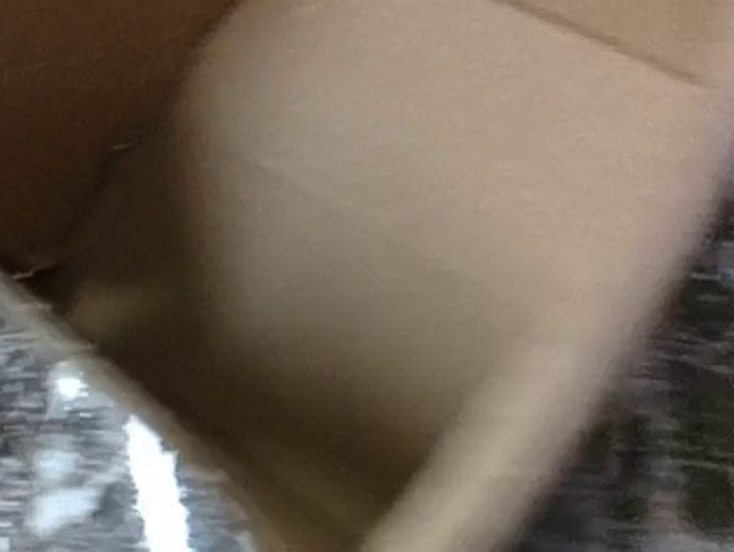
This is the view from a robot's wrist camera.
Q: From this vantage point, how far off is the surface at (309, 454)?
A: 11.5 cm
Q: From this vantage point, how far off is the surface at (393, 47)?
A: 14.0 cm
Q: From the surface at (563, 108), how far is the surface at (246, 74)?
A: 6.5 cm
